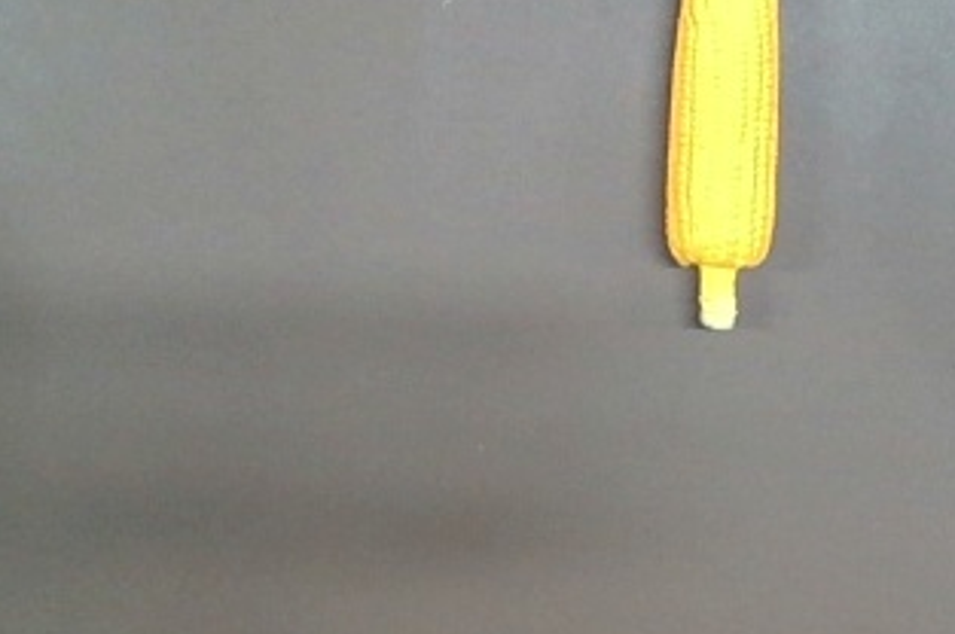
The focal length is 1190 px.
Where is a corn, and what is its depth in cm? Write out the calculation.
Position in the image: (724, 138)
Endpoints: (672, 89), (776, 89)
Size in the image = 776 - 672 = 104 px
True size ≈ 4.6 cm
Distance from the camera = focal length * true size / size in the image = 1190 * 4.6 / 104 = 52.6 cm
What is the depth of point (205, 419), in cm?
60.4
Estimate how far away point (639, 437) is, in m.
0.605
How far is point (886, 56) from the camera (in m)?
0.555
